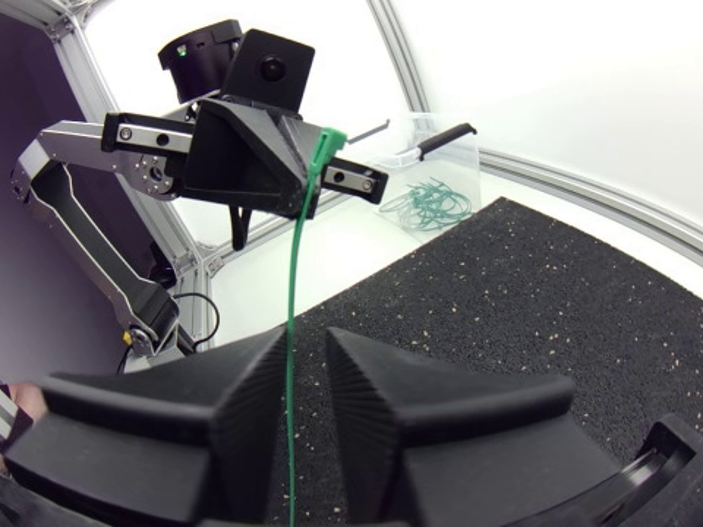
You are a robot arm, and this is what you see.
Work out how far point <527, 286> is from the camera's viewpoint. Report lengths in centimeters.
40
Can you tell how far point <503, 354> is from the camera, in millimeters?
335
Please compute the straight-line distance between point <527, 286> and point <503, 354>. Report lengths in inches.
4
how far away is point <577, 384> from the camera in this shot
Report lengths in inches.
10
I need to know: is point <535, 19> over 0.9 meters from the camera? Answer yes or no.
no
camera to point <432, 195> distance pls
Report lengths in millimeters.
580
